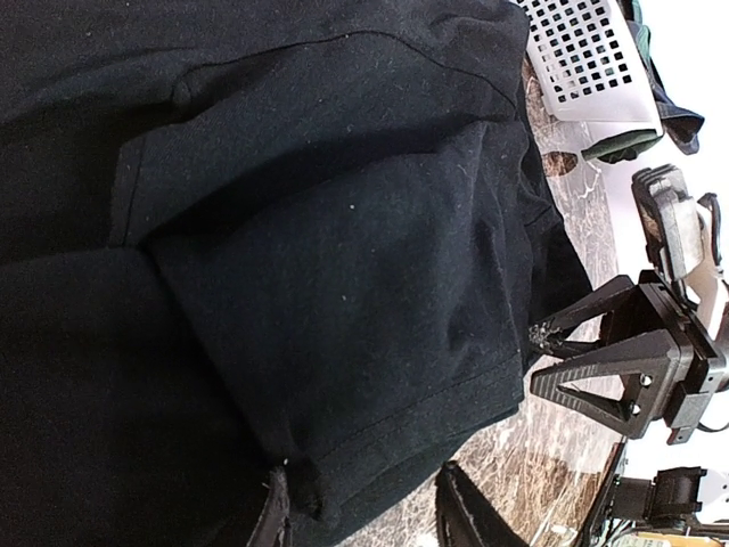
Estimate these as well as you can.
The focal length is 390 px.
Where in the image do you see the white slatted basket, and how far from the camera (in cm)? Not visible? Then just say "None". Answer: x=581, y=58, 26.5 cm
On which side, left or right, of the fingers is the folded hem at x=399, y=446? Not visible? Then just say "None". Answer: right
